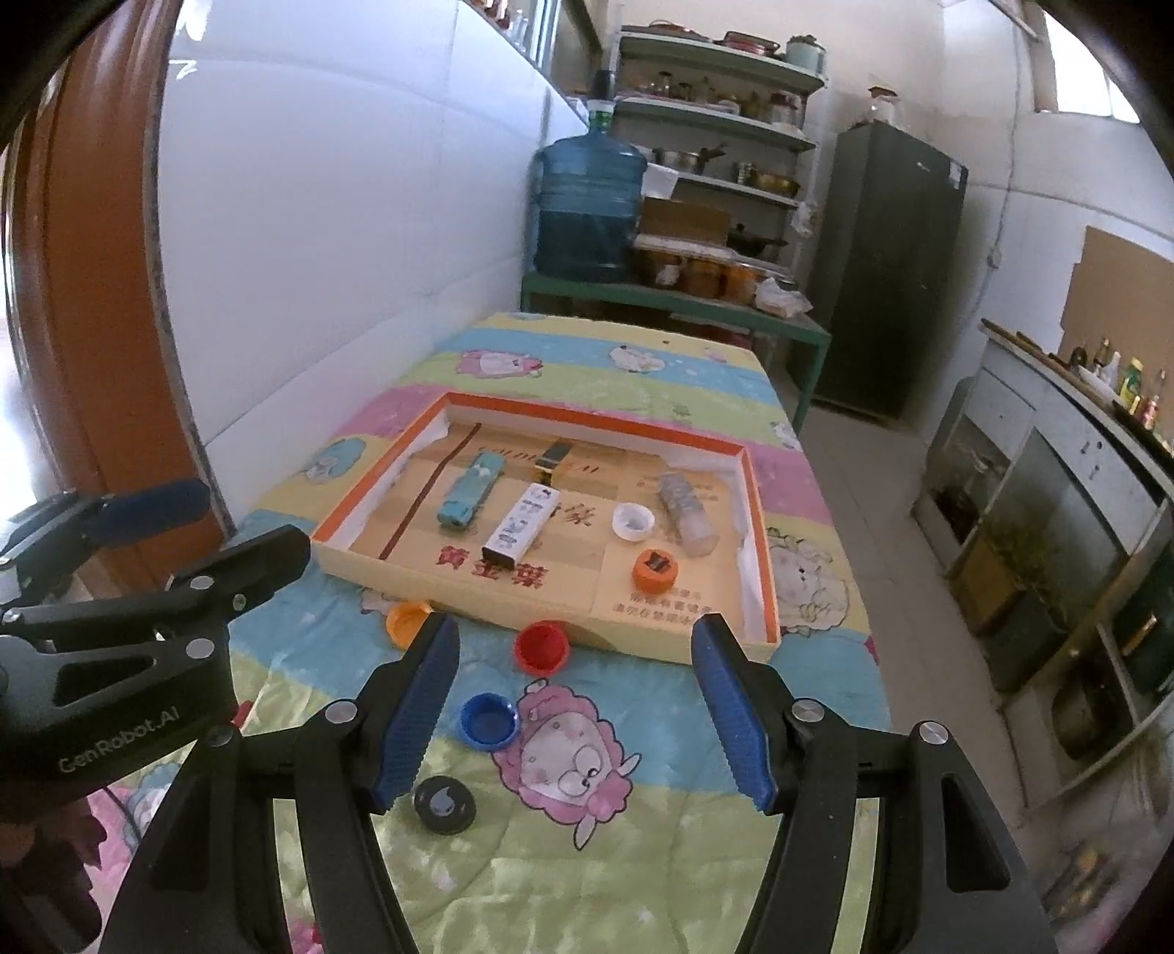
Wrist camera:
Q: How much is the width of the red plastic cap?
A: 3.1 cm
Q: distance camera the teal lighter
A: 33.7 cm
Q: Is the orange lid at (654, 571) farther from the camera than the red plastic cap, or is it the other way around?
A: the orange lid
